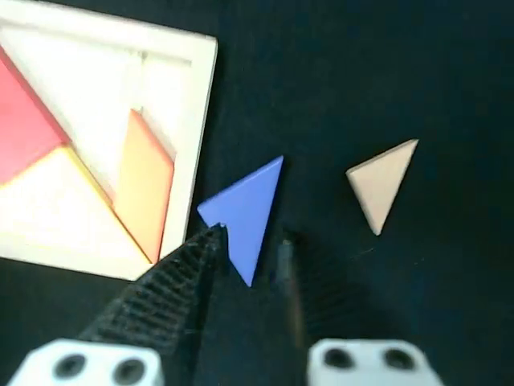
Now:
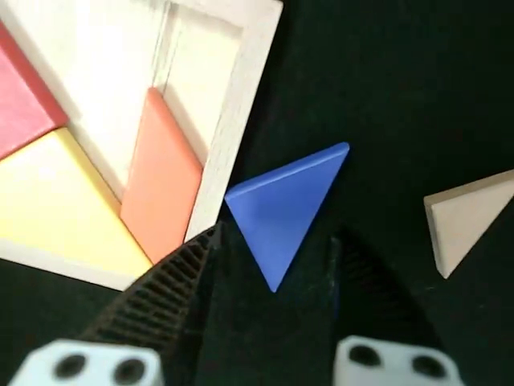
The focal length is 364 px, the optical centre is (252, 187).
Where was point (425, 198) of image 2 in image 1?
[346, 172]
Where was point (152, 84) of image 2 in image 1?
[133, 107]
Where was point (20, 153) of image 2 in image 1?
[35, 168]
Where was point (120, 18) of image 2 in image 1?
[108, 64]
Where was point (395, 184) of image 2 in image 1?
[322, 163]
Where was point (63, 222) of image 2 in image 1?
[67, 221]
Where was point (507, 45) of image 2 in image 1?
[378, 53]
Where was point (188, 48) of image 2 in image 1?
[156, 80]
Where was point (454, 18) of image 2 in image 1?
[337, 40]
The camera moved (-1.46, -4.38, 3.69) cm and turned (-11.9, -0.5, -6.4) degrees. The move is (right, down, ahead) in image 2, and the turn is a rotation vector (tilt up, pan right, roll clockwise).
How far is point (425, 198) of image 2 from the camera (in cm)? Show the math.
In image 1: (346, 172)
Lens distortion: small
With the camera's turn undone = (346, 172) rotated by (11.9, 0.5, 6.4) degrees = (357, 106)
Disparity in y = 106 - 198 = -92 px
Pixels from centre = 106 - 187 = -81 px
Depth = (focal length · move down - pixels from centre · move ahead) / disparity = (364 · (-4.38) - (-81) · 3.69) / (-92) = (-1594.32 - (-298.89)) / (-92) = -1295.43 / (-92) = 14.1 cm
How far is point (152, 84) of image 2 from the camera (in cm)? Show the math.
In image 1: (133, 107)
Lens distortion: small
With the camera's turn undone = (133, 107) rotated by (11.9, 0.5, 6.4) degrees = (142, 9)
Disparity in y = 9 - 84 = -75 px
Pixels from centre = 9 - 187 = -178 px
Depth = (focal length · move down - pixels from centre · move ahead) / disparity = (364 · (-4.38) - (-178) · 3.69) / (-75) = (-1594.32 - (-656.82)) / (-75) = -937.5 / (-75) = 12.5 cm
